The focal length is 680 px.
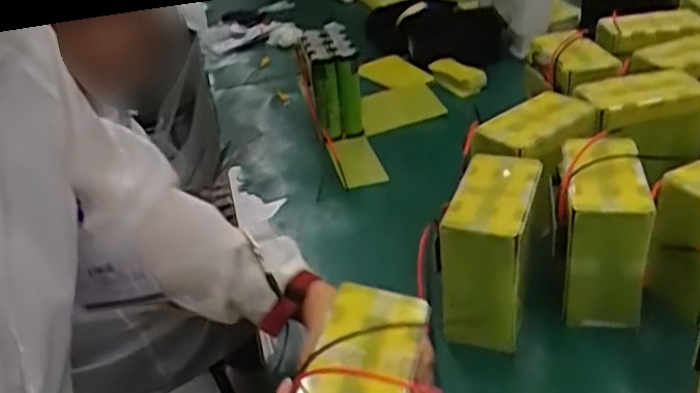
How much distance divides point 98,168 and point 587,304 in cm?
50.1

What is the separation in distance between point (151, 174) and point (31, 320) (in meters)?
0.17

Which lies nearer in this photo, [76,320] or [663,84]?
[663,84]

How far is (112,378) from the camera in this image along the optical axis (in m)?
0.99

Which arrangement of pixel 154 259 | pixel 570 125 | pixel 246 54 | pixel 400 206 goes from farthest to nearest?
pixel 246 54
pixel 400 206
pixel 570 125
pixel 154 259

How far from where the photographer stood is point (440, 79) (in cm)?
120.1

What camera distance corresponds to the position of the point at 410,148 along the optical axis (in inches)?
40.96

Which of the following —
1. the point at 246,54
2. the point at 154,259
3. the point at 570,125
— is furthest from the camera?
the point at 246,54

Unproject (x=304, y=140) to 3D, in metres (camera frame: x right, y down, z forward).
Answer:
(-0.067, -0.083, 1.005)

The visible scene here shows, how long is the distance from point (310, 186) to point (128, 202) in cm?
37.7

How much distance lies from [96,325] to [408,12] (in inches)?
32.46

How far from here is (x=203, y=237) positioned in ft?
2.01

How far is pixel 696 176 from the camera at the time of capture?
2.144ft

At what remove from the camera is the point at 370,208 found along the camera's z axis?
0.98 metres

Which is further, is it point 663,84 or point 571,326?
point 663,84

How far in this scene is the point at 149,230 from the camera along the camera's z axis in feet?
2.06

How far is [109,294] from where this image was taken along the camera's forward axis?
61.8 cm

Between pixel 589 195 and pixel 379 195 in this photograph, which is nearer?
pixel 589 195

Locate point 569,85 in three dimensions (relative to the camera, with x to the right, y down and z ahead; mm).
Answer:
(293, -149, 910)

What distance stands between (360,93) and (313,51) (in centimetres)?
10.7

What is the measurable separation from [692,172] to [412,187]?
1.442 feet

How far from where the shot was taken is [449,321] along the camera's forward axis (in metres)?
0.67

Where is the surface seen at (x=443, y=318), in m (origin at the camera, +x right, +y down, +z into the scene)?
(0.095, 0.123, 0.689)
